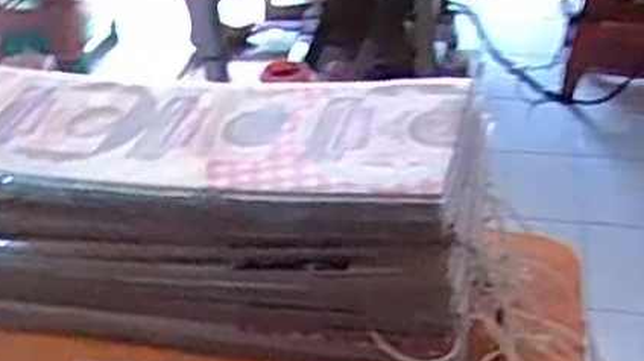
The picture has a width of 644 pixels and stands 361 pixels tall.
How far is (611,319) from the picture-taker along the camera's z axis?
173.7 cm

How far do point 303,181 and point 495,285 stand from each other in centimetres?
13.9

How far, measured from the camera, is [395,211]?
0.453 meters

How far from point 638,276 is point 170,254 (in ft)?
5.070

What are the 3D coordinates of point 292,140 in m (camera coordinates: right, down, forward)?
(-0.017, -0.023, 0.508)

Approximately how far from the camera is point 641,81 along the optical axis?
243.3 cm

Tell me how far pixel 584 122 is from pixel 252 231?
2071 mm

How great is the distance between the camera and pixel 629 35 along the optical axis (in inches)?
95.95

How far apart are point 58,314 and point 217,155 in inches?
6.05

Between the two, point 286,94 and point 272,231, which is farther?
point 286,94

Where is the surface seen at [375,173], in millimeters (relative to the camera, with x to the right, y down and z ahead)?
(27, -3, 470)

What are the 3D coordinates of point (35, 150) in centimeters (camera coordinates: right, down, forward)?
(-17.5, -1.8, 53.8)

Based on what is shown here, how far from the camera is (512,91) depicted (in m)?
2.503

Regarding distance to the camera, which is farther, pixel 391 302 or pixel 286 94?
pixel 286 94

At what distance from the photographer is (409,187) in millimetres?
454

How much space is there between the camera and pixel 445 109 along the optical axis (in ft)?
1.685

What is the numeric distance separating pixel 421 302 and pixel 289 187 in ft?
0.321

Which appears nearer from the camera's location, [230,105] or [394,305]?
[394,305]

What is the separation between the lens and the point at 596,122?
241.5 centimetres

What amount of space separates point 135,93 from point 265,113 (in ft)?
0.321

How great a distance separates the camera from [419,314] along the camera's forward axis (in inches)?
19.79
